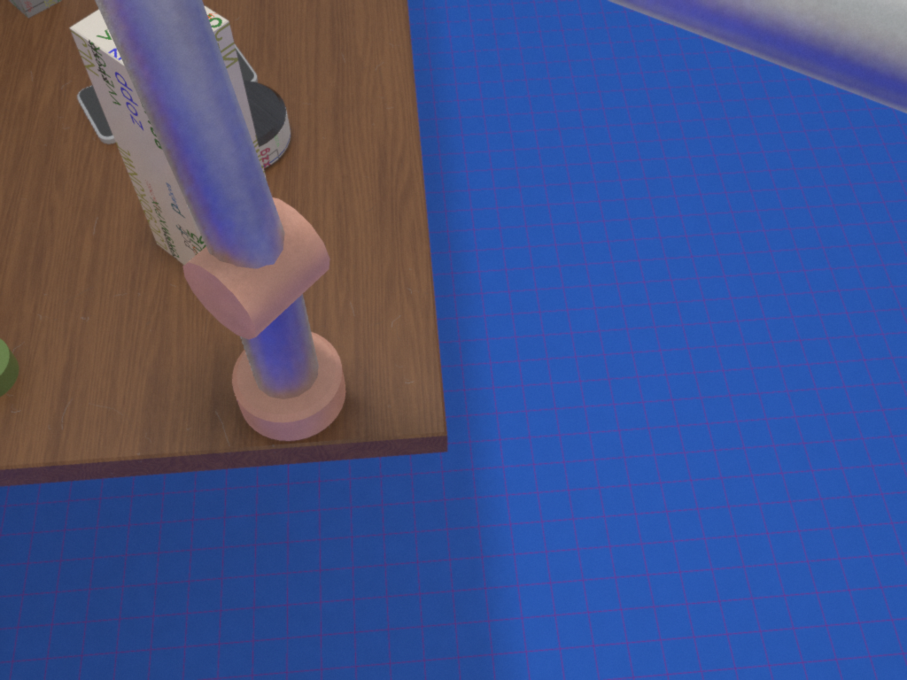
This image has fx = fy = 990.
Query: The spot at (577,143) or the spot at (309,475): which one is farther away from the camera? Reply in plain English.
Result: the spot at (577,143)
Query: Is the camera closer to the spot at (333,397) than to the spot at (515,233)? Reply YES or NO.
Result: YES
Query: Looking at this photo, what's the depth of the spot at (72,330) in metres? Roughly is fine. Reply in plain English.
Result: 0.75 metres.
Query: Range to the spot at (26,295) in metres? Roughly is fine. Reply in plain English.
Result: Close to 0.77 metres.
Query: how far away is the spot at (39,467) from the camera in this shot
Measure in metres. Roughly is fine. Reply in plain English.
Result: Depth: 0.69 metres.
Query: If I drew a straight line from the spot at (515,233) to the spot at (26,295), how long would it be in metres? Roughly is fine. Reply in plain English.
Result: About 0.99 metres apart.
